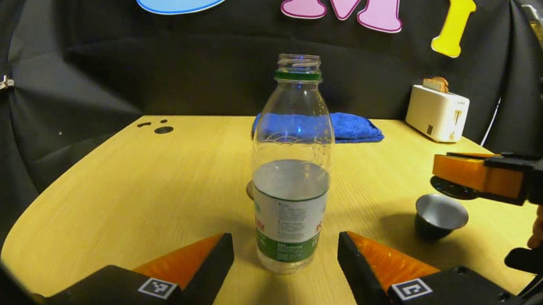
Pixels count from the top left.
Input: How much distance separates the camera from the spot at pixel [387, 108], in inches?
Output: 24.3 inches
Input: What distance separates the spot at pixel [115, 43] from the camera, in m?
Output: 0.395 metres
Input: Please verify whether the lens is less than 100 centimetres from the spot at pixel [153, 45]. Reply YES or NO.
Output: YES
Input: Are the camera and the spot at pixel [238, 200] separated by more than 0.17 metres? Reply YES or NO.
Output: YES
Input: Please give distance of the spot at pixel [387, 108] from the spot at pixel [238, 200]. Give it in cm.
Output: 56.6 centimetres
